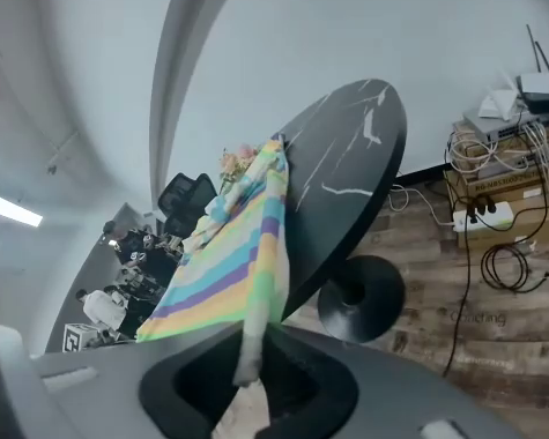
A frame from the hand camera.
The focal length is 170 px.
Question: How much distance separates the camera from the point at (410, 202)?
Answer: 83.4 cm

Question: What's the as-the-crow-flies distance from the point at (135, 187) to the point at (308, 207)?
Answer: 353.8 cm

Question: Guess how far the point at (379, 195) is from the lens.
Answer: 12.5 cm

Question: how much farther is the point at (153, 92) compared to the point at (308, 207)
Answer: 68.7 cm

